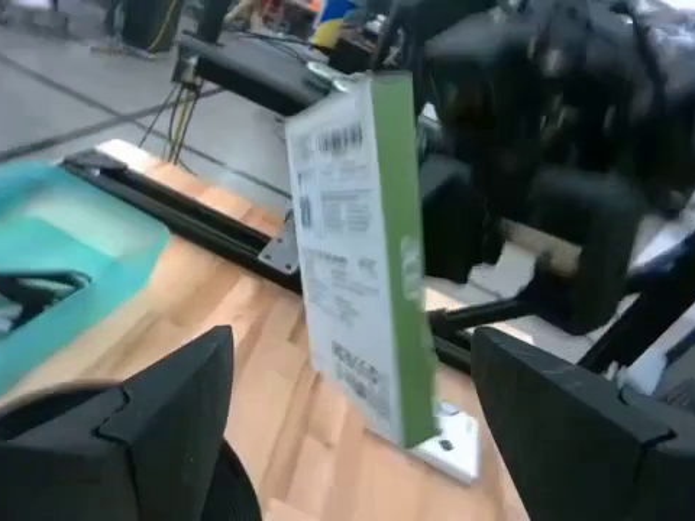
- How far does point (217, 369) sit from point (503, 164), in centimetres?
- 18.7cm
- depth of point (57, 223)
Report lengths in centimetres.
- 51.5cm
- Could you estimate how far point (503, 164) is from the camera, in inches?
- 9.1in
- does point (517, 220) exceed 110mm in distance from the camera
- Yes
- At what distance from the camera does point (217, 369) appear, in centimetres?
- 8.9cm
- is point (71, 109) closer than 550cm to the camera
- Yes
